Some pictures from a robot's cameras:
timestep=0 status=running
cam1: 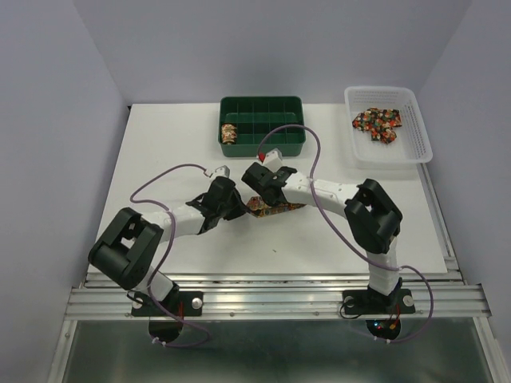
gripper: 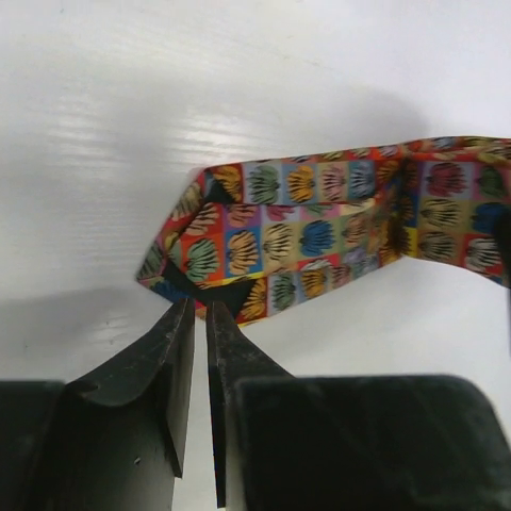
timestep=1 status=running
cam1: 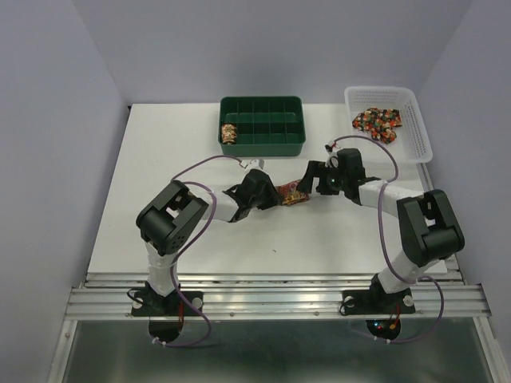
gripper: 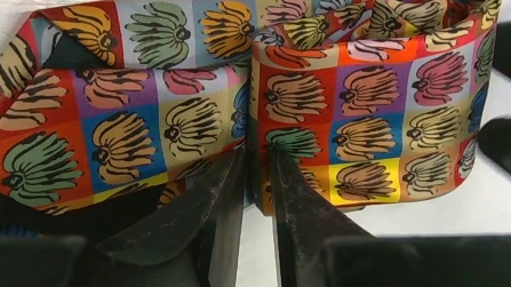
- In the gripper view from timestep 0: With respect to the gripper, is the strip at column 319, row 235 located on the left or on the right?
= right
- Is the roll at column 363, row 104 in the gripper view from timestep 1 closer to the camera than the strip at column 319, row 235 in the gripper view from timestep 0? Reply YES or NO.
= YES
